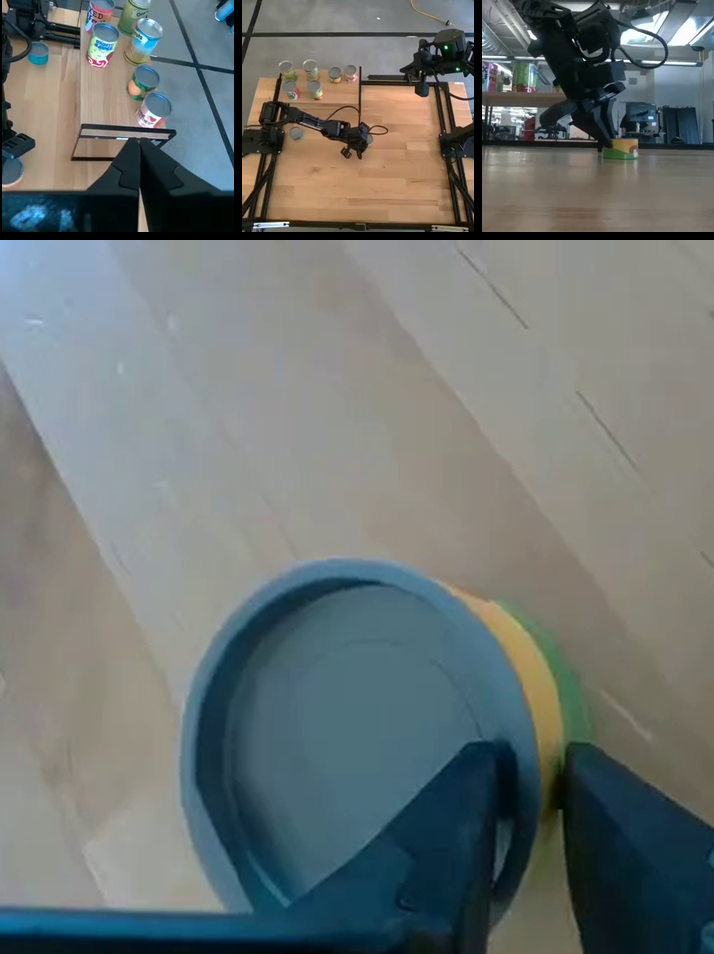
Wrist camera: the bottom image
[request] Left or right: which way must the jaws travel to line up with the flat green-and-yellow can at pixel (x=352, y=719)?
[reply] left
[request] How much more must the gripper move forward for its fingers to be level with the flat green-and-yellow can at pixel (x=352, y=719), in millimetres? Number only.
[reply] 8
